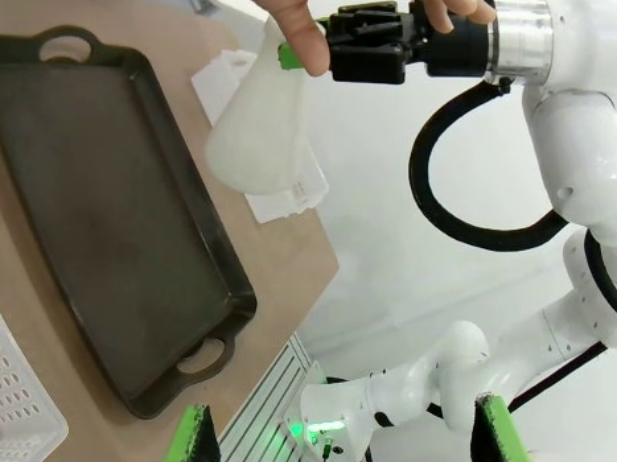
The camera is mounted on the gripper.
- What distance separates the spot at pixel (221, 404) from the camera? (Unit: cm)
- Around 52.3cm.
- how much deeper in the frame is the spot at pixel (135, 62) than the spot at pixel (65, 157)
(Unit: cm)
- Around 13.7cm.
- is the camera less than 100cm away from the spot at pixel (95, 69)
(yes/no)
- Yes.
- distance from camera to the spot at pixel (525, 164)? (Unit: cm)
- Around 160.0cm.
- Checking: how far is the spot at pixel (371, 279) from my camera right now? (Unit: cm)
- Around 188.8cm.
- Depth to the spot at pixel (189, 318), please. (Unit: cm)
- Around 53.3cm.
